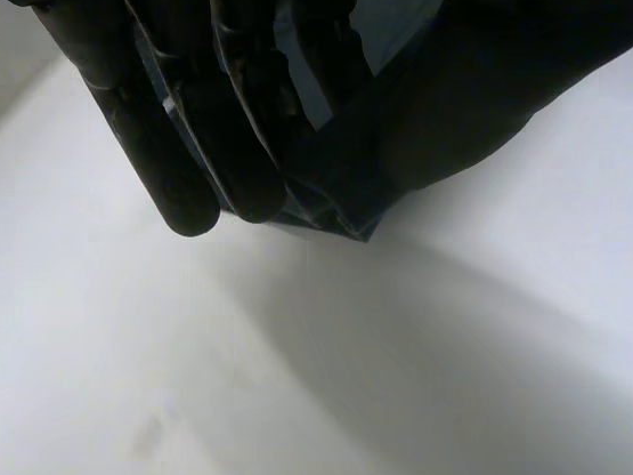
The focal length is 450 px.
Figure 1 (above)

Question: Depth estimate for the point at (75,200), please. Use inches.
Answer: 14.1

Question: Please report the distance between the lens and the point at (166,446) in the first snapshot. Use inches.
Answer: 7.9

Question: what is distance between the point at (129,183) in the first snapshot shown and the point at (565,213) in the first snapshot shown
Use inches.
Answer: 11.2

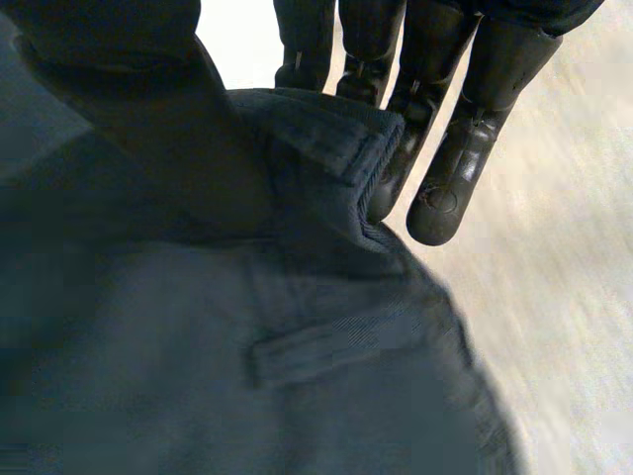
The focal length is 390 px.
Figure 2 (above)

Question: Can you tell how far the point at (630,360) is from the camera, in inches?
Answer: 18.0

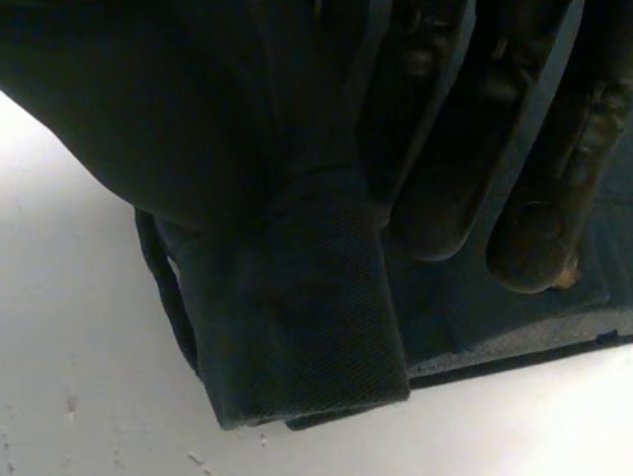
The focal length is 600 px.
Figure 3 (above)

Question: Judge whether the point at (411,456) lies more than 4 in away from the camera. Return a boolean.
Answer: true

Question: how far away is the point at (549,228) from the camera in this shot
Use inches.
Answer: 4.3

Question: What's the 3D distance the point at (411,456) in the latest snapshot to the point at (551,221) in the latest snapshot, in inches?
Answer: 3.4

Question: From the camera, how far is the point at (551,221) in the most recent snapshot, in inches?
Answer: 4.3

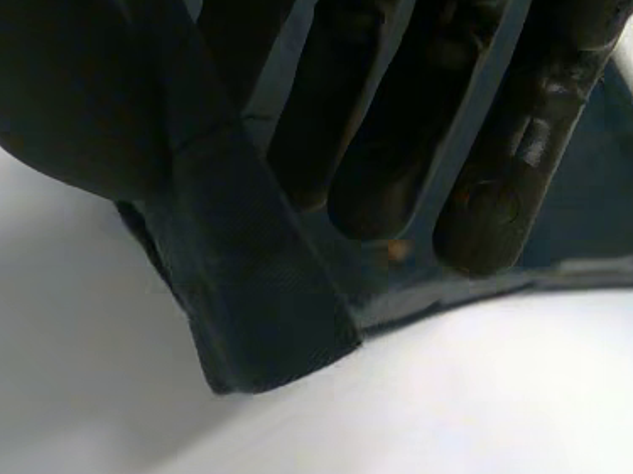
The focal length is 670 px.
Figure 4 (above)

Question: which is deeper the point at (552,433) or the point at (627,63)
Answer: point at (627,63)

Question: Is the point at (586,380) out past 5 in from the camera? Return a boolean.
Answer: true

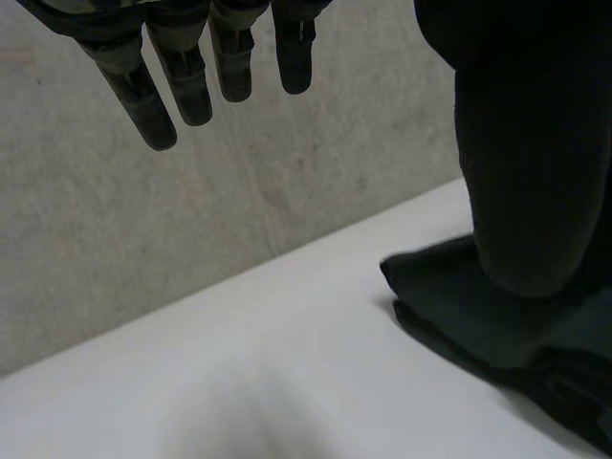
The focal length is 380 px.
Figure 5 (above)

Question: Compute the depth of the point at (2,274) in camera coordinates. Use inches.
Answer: 20.8

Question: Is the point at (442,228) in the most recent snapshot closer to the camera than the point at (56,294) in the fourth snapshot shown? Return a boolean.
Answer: false

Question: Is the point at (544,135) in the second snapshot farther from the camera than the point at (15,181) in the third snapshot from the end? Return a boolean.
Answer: true

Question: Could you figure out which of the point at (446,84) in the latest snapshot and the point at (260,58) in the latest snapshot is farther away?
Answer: point at (446,84) in the latest snapshot

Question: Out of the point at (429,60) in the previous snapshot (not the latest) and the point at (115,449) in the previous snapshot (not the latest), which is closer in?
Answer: point at (429,60) in the previous snapshot (not the latest)

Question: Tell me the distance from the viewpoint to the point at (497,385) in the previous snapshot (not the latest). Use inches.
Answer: 10.7

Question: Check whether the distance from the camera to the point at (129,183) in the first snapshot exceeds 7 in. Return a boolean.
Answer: true

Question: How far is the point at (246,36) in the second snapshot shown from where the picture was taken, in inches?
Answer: 19.8

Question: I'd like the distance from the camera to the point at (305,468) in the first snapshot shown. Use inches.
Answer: 6.7

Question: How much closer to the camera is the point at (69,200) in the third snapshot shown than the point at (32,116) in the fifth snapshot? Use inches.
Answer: 14.8

